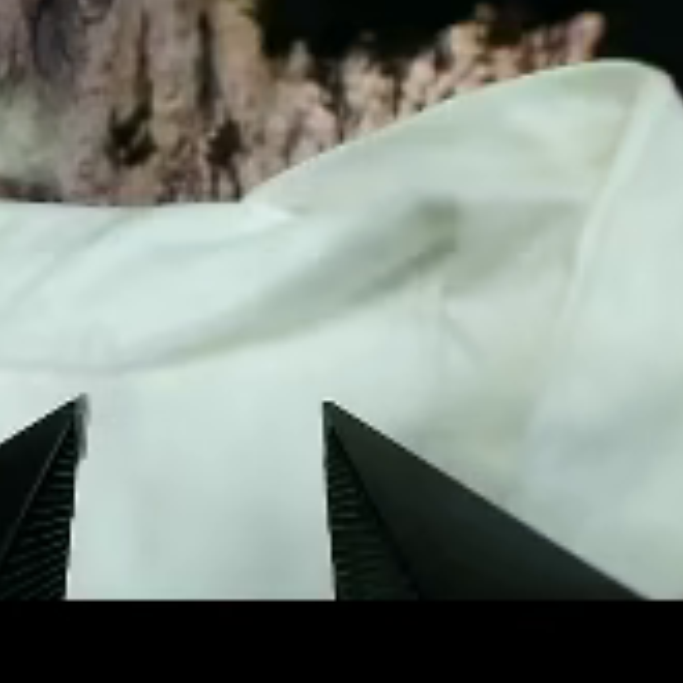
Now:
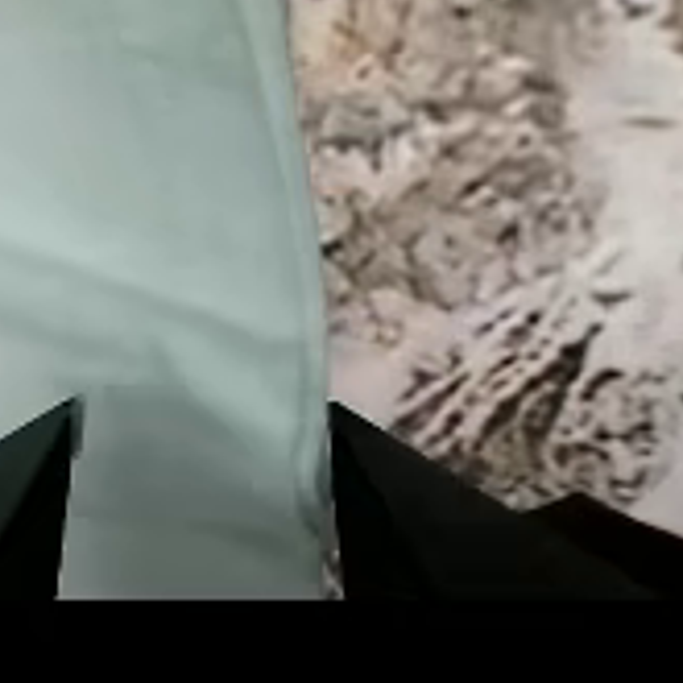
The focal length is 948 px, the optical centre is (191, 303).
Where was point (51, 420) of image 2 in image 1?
on the gripper
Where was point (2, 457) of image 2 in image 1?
on the gripper
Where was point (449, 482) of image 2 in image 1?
on the gripper
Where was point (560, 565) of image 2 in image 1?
on the gripper
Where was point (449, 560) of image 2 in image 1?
on the gripper
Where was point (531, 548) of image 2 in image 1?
on the gripper
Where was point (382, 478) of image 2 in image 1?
on the gripper
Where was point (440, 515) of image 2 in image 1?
on the gripper
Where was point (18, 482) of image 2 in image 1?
on the gripper
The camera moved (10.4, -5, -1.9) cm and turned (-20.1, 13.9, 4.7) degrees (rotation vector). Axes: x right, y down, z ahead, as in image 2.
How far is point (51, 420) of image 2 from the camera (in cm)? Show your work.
In image 1: it moves with the camera, so can't triangulate
Estimated depth ≈ 18.5 cm
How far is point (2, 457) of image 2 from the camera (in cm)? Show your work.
In image 1: it moves with the camera, so can't triangulate
Estimated depth ≈ 16.5 cm
